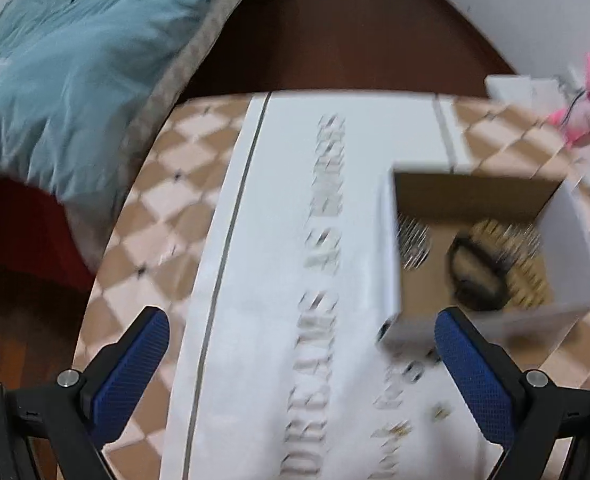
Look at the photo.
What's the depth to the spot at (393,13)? Around 58.6 in.
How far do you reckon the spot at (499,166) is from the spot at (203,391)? Around 14.8 in.
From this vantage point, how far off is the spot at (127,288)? Around 11.3 in.
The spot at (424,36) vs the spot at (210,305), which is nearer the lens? The spot at (210,305).
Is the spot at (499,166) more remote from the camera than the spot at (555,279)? Yes.
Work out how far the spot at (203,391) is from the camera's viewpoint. Around 9.3 in.
